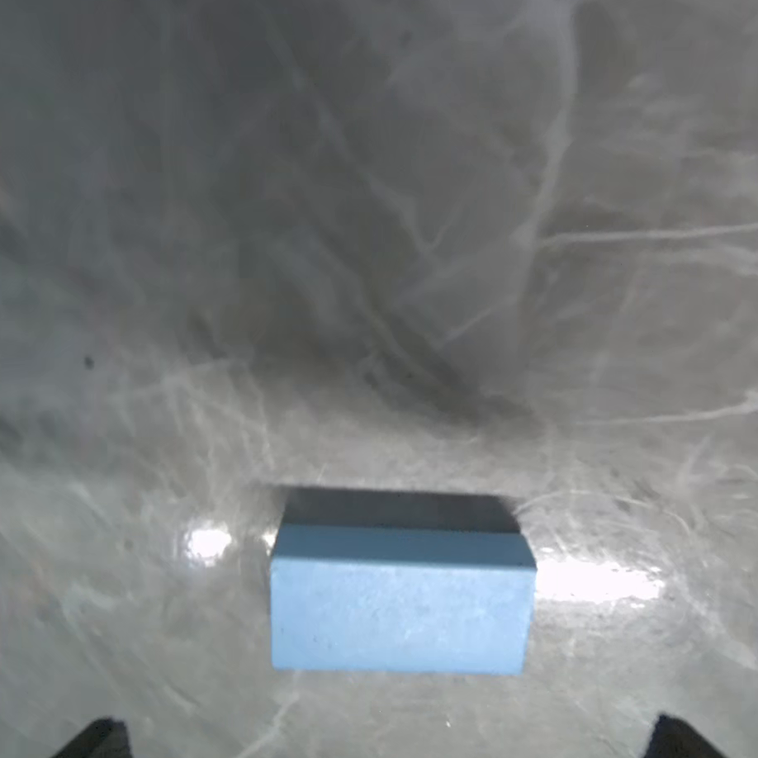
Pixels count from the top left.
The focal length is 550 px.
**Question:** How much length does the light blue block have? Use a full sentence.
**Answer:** At its longest, the light blue block measures roughly 0.059 m.

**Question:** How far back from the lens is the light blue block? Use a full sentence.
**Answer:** From the lens, the light blue block is about 0.125 m away.

